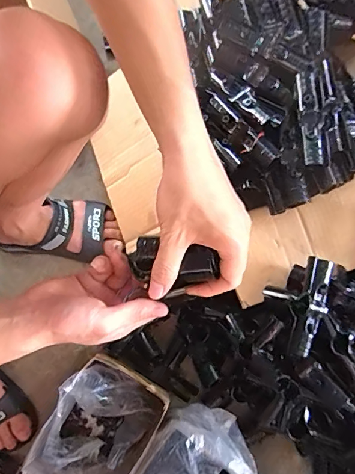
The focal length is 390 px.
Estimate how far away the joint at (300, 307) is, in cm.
53.0
